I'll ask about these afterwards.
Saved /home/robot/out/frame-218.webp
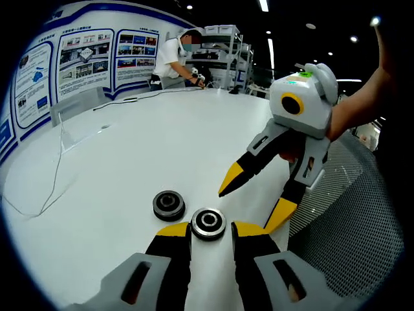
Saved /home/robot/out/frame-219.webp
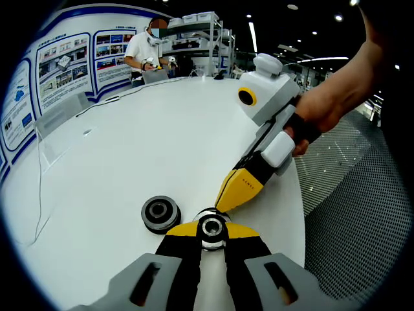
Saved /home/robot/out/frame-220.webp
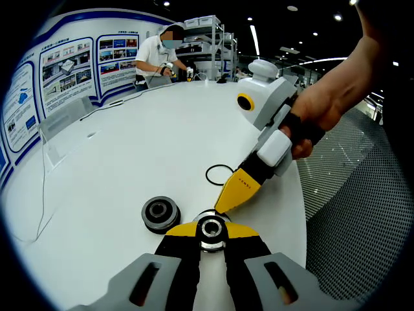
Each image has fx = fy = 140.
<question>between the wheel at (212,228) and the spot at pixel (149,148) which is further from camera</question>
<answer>the spot at pixel (149,148)</answer>
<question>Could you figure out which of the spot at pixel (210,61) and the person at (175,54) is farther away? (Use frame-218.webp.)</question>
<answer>the spot at pixel (210,61)</answer>
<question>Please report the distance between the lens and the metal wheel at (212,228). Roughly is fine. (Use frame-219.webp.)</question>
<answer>about 12 centimetres</answer>
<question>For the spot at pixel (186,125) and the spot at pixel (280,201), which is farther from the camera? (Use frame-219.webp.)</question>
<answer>the spot at pixel (186,125)</answer>
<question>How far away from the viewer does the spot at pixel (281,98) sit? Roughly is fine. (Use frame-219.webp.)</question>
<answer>about 13 centimetres</answer>
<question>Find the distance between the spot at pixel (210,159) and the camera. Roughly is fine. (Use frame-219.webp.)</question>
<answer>about 23 centimetres</answer>
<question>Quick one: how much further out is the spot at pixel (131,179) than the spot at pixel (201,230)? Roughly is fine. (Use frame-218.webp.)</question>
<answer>about 7 centimetres</answer>
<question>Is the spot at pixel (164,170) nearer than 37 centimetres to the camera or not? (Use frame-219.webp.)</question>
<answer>yes</answer>
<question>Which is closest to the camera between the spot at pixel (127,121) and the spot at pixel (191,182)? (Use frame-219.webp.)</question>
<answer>the spot at pixel (191,182)</answer>
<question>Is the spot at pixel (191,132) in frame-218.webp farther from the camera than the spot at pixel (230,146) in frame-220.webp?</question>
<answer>yes</answer>
